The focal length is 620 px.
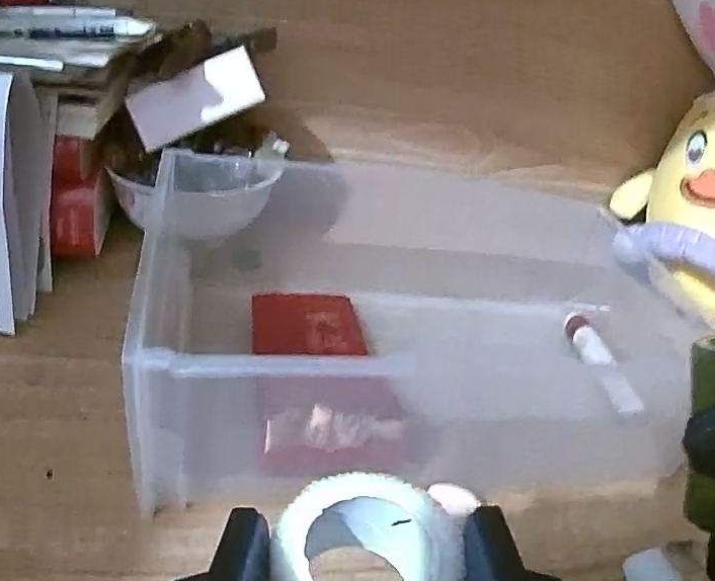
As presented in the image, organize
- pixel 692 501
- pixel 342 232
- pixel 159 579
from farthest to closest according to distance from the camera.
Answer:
pixel 342 232 > pixel 159 579 > pixel 692 501

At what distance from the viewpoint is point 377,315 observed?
0.347 meters

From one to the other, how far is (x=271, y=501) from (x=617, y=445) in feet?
0.486

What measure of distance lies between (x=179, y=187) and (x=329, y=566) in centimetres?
19.9

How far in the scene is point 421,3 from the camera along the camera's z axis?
386 mm

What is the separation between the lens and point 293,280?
1.150 feet

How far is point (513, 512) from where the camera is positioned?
24.5cm

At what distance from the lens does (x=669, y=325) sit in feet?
0.964

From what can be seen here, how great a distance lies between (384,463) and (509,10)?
328mm

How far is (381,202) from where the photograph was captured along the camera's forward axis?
0.334 metres

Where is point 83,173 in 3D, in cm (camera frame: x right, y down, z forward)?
(-14.3, -6.5, 30.3)

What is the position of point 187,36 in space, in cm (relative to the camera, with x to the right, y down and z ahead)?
(-9.1, -13.9, 31.0)

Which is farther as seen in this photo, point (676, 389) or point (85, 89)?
point (85, 89)

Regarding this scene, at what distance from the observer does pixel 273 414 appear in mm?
194

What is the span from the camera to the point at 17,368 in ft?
0.856

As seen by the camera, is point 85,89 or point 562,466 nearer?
point 562,466

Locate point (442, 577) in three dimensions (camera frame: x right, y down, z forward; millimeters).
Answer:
(16, 55, 110)

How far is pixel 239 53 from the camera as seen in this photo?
1.054ft

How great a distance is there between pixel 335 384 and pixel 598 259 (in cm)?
23.4

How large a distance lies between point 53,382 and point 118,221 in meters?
0.153

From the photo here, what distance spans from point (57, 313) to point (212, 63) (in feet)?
0.513

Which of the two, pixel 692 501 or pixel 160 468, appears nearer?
pixel 692 501

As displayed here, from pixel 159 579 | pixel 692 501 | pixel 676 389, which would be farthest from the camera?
pixel 676 389
